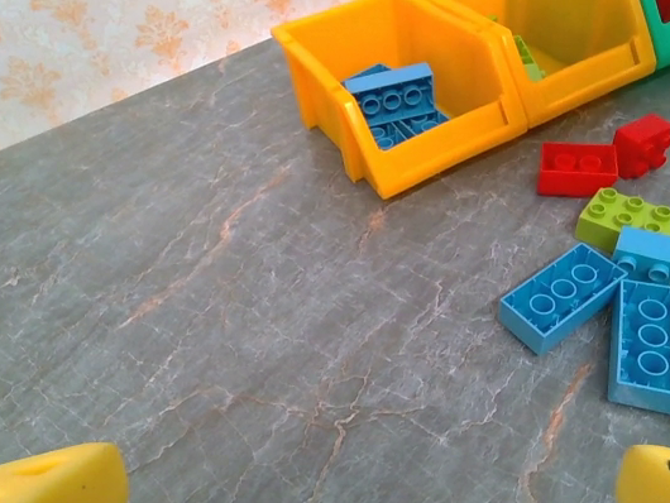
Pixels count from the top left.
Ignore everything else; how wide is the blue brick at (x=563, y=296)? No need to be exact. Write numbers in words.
three centimetres
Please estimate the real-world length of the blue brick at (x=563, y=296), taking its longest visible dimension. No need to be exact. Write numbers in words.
seven centimetres
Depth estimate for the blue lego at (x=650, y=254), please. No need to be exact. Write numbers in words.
twenty-six centimetres
